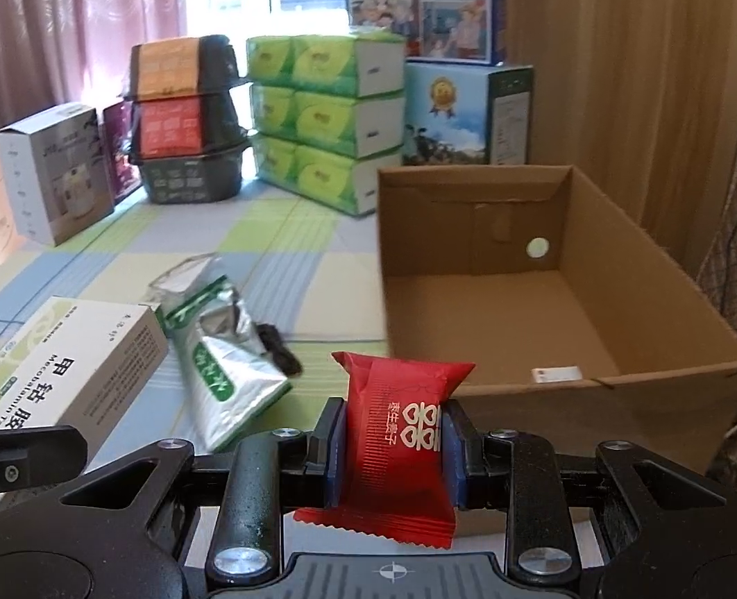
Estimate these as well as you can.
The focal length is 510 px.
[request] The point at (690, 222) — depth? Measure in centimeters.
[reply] 88.5 cm
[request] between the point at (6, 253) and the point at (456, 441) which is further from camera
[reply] the point at (6, 253)
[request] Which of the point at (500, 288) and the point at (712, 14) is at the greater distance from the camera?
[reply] the point at (712, 14)
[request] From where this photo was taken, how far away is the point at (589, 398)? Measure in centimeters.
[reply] 24.0 cm
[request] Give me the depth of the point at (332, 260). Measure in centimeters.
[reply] 61.9 cm
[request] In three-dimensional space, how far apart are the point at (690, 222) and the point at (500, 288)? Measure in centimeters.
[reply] 61.3 cm
